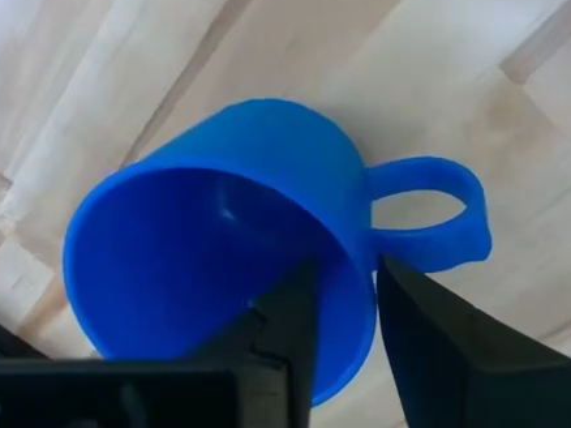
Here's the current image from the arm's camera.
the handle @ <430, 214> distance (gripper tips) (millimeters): 88
